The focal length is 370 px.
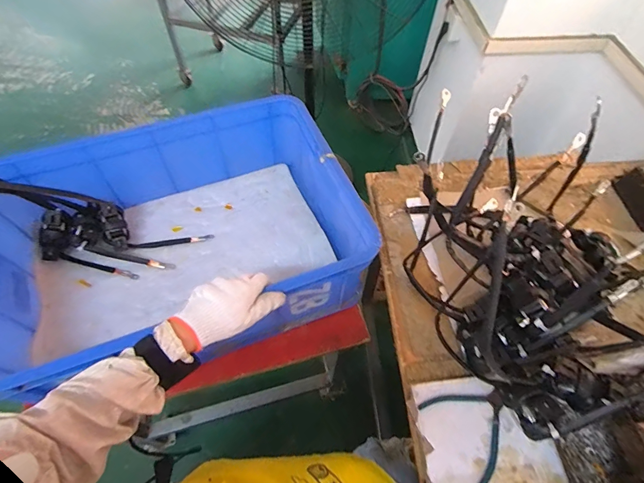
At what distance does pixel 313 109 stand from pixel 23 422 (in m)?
1.449

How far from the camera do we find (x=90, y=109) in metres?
2.360

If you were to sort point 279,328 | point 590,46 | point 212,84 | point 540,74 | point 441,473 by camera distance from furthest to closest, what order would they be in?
point 212,84 > point 540,74 > point 590,46 > point 279,328 > point 441,473

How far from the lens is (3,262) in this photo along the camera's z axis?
62.4 centimetres

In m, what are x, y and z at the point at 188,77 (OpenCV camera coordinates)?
(-0.907, -1.111, 2.484)

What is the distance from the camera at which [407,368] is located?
62.9 cm

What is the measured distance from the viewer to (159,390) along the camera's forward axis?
43.5 centimetres

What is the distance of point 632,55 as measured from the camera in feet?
3.649

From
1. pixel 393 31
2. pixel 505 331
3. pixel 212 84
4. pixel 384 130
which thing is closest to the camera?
pixel 505 331

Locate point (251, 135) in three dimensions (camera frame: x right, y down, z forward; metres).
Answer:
(-0.159, -0.240, 0.832)

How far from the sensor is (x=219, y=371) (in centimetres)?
65.4

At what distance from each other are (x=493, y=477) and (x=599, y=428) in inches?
7.55

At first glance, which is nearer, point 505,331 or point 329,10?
point 505,331

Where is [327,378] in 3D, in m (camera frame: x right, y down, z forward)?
(0.016, 0.426, 1.145)

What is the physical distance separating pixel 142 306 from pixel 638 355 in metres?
0.862

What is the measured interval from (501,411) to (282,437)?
84.1 centimetres

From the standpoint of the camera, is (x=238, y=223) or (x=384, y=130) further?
(x=384, y=130)

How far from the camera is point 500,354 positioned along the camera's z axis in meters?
0.560

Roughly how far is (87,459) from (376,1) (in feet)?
6.429

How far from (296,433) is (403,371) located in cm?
74.4

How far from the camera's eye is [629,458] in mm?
504

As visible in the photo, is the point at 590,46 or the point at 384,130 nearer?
the point at 590,46

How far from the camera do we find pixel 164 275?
30.07 inches
